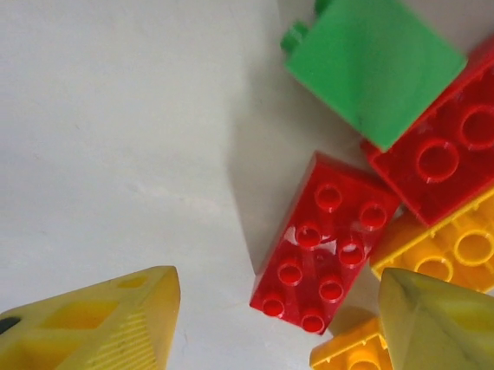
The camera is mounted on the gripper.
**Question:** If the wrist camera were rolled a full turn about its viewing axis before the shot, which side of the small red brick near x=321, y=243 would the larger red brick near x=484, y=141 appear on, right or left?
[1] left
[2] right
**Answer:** 2

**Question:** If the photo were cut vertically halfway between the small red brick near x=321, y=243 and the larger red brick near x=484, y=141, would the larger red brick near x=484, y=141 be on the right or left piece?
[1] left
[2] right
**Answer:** 2

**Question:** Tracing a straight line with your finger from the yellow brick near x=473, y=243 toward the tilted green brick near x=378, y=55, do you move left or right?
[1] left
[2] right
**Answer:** 1

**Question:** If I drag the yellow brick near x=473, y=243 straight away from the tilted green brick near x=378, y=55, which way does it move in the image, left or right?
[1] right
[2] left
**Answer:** 1

